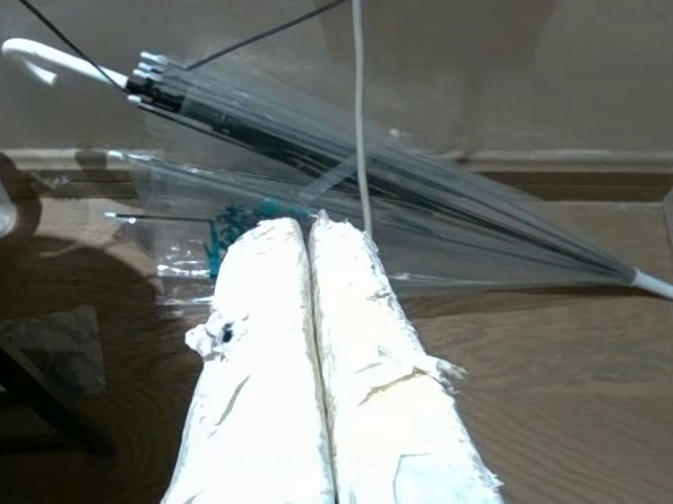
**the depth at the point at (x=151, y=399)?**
The camera is 75.0cm from the point at (x=151, y=399).

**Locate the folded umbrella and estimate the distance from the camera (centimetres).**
(x=343, y=159), 70.3cm

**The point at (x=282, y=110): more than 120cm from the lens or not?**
No

